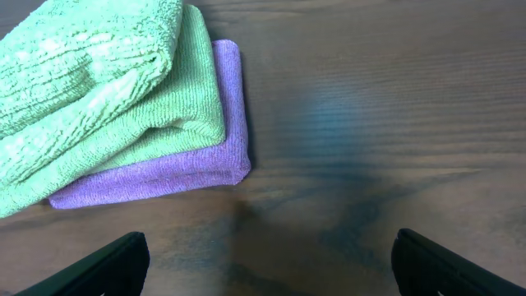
The lateral shift required before the jaws line up with the purple cloth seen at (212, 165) is 3 cm left.
The gripper's remaining advance to be level with the purple cloth is 8 cm.
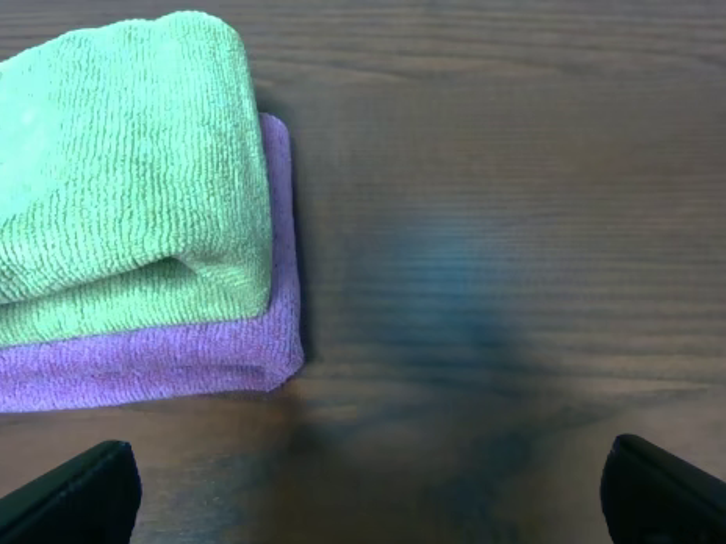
The lateral shift required before the jaws line up with the lime-green cloth seen at (63, 193) is 8 cm left.
The gripper's remaining advance to be level with the purple cloth seen at (160, 361) is 7 cm.
